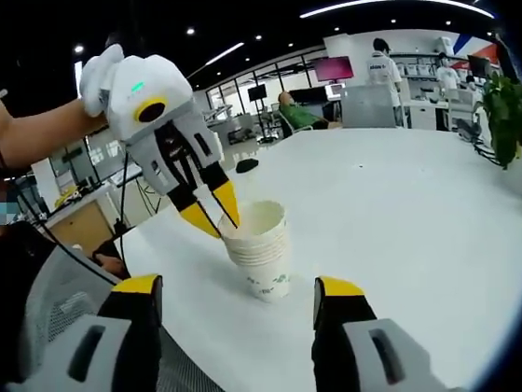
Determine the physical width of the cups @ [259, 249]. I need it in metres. Roughly 0.064 m.
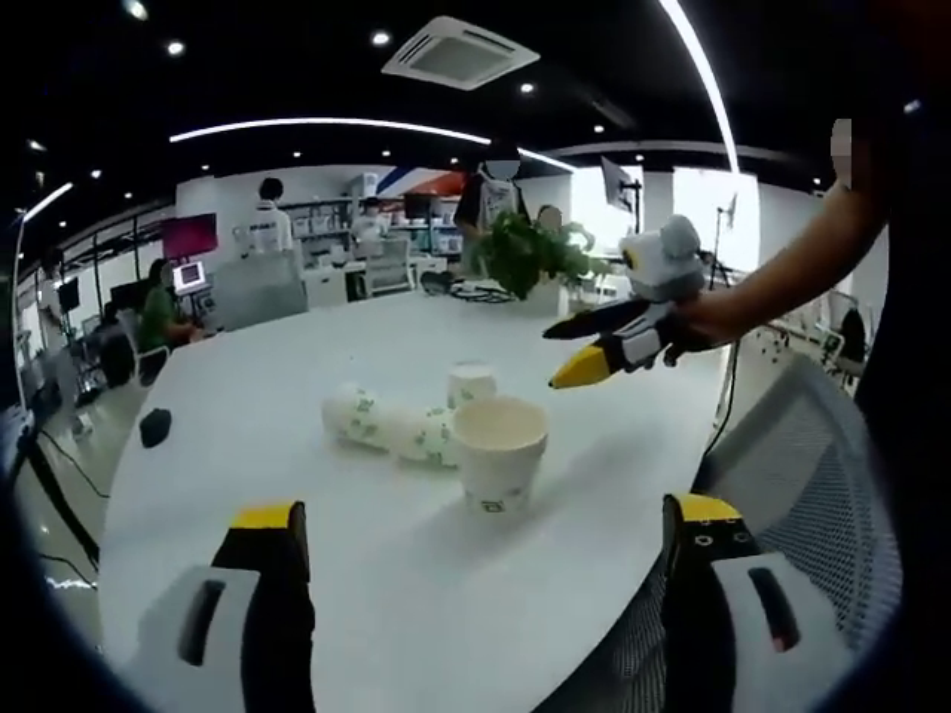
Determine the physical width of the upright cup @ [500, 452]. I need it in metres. Roughly 0.064 m.
